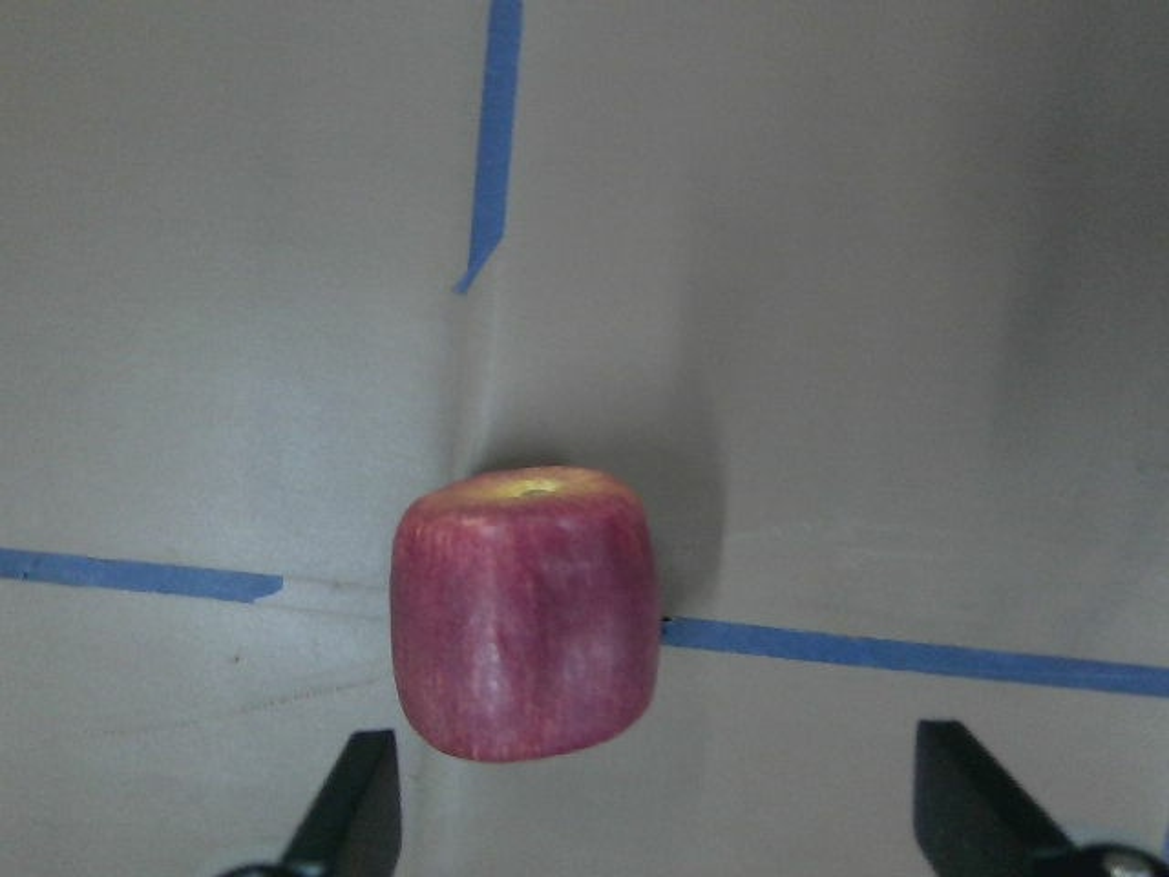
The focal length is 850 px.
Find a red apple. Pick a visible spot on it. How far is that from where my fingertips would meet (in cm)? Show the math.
Where the fingertips would meet: pixel (650, 744), depth: about 16.0 cm
Red apple: pixel (525, 616), depth: about 20.1 cm
Ahead = object depth - fingertip depth = 20.1 - 16.0 = 4.1 cm
Right of the fingertips: about -2.7 cm
Down from the fingertips: about -1.6 cm
Total distance = sqrt(ahead^2 + right^2 + down^2) = sqrt(4.1^2 + (-2.7)^2 + (-1.6)^2) = 5.2 cm
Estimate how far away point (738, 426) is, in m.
0.260
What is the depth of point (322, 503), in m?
0.267
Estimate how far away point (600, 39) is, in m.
0.246
